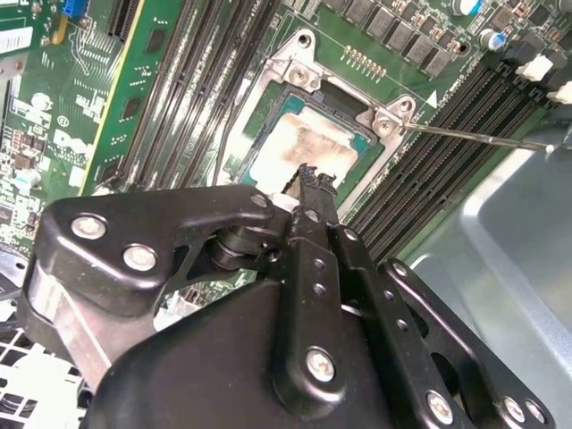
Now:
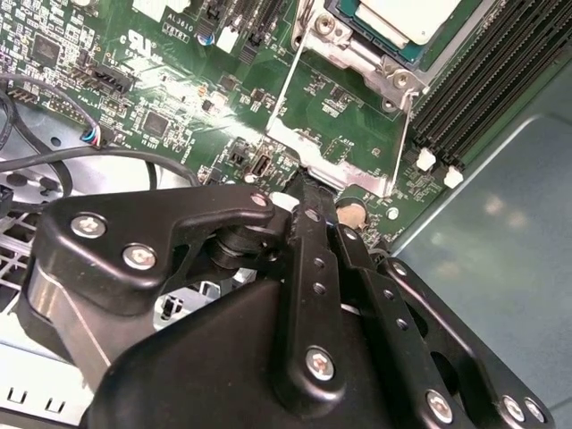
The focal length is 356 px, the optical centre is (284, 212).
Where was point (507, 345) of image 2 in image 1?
out of view
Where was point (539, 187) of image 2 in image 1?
hidden
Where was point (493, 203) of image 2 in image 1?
hidden
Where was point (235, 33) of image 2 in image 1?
hidden
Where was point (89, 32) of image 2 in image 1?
[36, 200]
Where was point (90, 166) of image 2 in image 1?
hidden
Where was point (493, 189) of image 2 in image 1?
hidden
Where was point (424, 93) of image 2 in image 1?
hidden
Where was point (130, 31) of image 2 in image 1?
hidden
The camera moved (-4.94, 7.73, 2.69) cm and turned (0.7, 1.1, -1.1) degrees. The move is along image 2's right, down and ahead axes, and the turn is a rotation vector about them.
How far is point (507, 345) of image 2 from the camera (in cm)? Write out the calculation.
In image 1: out of view, so can't triangulate
Depth by eye ≈ 15.6 cm
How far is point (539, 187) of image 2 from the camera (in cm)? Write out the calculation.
In image 1: hidden, so can't triangulate
Depth by eye ≈ 16.1 cm
